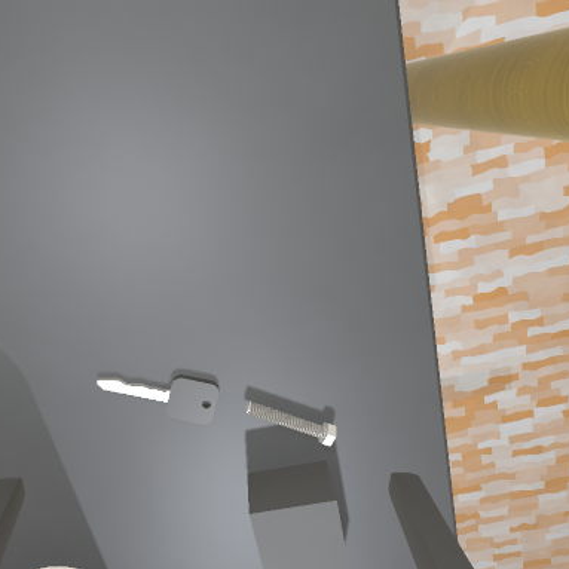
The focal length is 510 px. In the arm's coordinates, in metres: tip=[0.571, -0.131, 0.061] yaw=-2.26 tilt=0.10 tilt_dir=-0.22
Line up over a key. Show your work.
Key: pixel (177, 397)
Spot straight below the gripper: (218, 311)
Gap right in the picture ≈ -0.018 m
Gap up in the picture ≈ -0.041 m
Picture right, in the arm's axes = (cos(yaw), sin(yaw)) = (cos(-2.26), sin(-2.26)) = (-0.636, -0.772)
Picture up, in the arm's axes = (-sin(yaw), cos(yaw)) = (0.772, -0.636)
Move = gap right × picture right + gap up × picture up = -0.018 × (-0.636, -0.772) + (-0.041) × (0.772, -0.636) = (-0.020, 0.040) m
New position = tip + move = (0.571, -0.131) + (-0.020, 0.040) = (0.551, -0.091) m
Length of the move = √((-0.020)² + 0.040²) = 0.045 m
Lined up already (within 0.02 m)? 0.045 ≥ 0.02, so no
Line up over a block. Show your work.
Block: pixel (296, 519)
Spot straight below the gripper: (218, 311)
Gap right in the picture ≈ 0.036 m
Gap up in the picture ≈ -0.087 m
Picture right, in the arm's axes = (cos(yaw), sin(yaw)) = (cos(-2.26), sin(-2.26)) = (-0.636, -0.772)
Picture up, in the arm's axes = (-sin(yaw), cos(yaw)) = (0.772, -0.636)
Move = gap right × picture right + gap up × picture up = 0.036 × (-0.636, -0.772) + (-0.087) × (0.772, -0.636) = (-0.090, 0.028) m
New position = tip + move = (0.571, -0.131) + (-0.090, 0.028) = (0.481, -0.103) m
Length of the move = √((-0.090)² + 0.028²) = 0.094 m
Lined up already (within 0.02 m)? 0.094 ≥ 0.02, so no
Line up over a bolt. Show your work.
Bolt: pixel (294, 422)
Spot straight below the gripper: (218, 311)
Gap right in the picture ≈ 0.036 m
Gap up in the picture ≈ -0.051 m
Picture right, in the arm's axes = (cos(yaw), sin(yaw)) = (cos(-2.26), sin(-2.26)) = (-0.636, -0.772)
Picture up, in the arm's axes = (-sin(yaw), cos(yaw)) = (0.772, -0.636)
Move = gap right × picture right + gap up × picture up = 0.036 × (-0.636, -0.772) + (-0.051) × (0.772, -0.636) = (-0.062, 0.005) m
New position = tip + move = (0.571, -0.131) + (-0.062, 0.005) = (0.509, -0.126) m
Length of the move = √((-0.062)² + 0.005²) = 0.062 m
Lined up already (within 0.02 m)? 0.062 ≥ 0.02, so no
